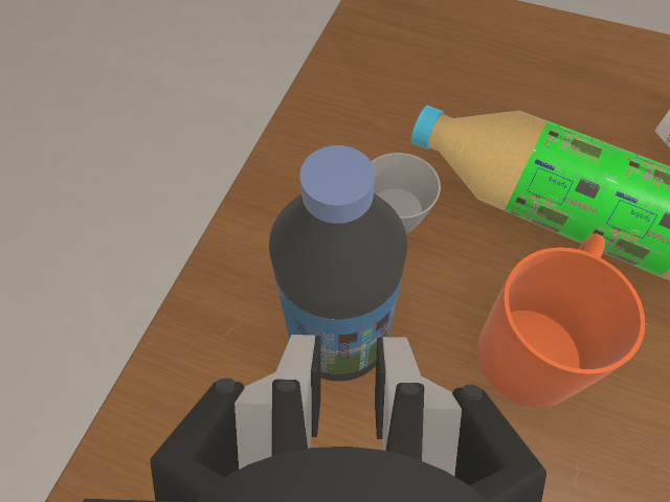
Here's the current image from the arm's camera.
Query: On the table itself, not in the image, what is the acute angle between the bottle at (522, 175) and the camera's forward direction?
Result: 60°
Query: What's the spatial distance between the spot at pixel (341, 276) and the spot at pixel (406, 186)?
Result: 7.5 in
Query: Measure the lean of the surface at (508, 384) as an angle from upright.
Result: 3°
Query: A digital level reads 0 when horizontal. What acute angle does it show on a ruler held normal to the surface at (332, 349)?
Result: 0°
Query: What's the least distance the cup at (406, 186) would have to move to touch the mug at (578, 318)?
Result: 2.9 in
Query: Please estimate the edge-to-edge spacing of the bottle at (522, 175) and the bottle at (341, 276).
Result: 4.0 in
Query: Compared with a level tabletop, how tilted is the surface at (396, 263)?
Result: 61°
